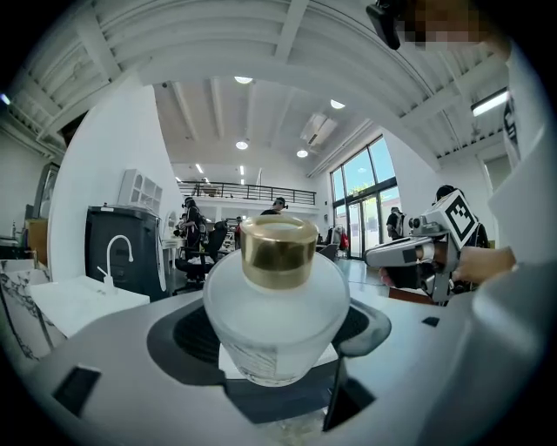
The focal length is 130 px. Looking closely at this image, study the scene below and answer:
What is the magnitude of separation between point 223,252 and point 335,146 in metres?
5.730

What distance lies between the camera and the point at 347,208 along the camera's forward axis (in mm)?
5111

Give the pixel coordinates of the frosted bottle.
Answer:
(277, 306)

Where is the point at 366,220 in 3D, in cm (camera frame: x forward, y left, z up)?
(423.7, -332.8, 6.7)

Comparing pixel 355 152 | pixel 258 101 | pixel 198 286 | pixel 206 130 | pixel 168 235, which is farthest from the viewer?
pixel 206 130

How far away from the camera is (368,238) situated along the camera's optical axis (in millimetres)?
4107

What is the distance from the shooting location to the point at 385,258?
6.05 inches

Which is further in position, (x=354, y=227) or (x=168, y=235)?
(x=354, y=227)

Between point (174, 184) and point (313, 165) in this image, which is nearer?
point (174, 184)

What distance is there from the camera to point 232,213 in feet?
19.965

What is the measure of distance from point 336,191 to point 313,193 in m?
1.331

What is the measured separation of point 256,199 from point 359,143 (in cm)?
499.1

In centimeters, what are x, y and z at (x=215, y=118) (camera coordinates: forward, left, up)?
(446.6, 259.1, 450.6)

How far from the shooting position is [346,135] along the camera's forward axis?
13.204 ft

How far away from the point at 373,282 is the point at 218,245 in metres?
2.930

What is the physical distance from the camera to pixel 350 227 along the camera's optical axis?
4.971 m

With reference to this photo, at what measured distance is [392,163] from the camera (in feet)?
9.212

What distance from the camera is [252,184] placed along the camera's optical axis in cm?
647.3
